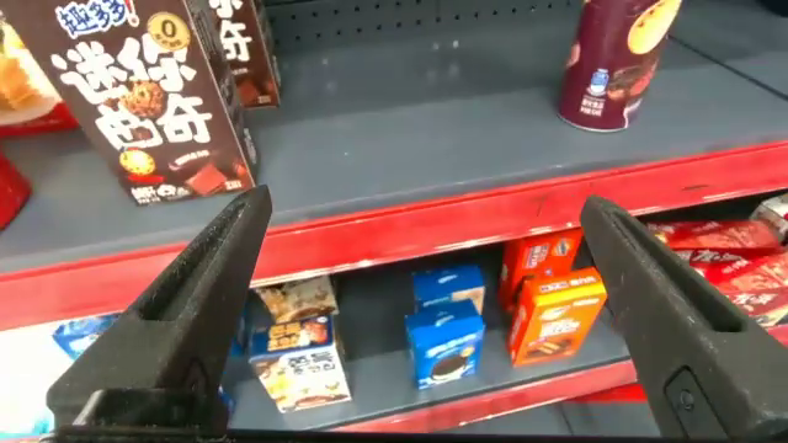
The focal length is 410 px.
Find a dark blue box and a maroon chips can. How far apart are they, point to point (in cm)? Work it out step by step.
Dark blue box: at (445, 327), depth ≈ 53.4 cm
Maroon chips can: at (127, 53), depth ≈ 21.9 cm
Offset in the image plane ≈ 31.3 cm
Depth offset = 53.4 - 21.9 = 31.5 cm
Distance = sqrt(offset in the image plane^2 + depth offset^2) = sqrt(31.3^2 + 31.5^2) = 44.4 cm
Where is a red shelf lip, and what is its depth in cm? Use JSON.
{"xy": [91, 287], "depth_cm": 27.2}
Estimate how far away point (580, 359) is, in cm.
62.8
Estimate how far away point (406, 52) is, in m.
0.470
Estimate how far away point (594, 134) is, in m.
0.338
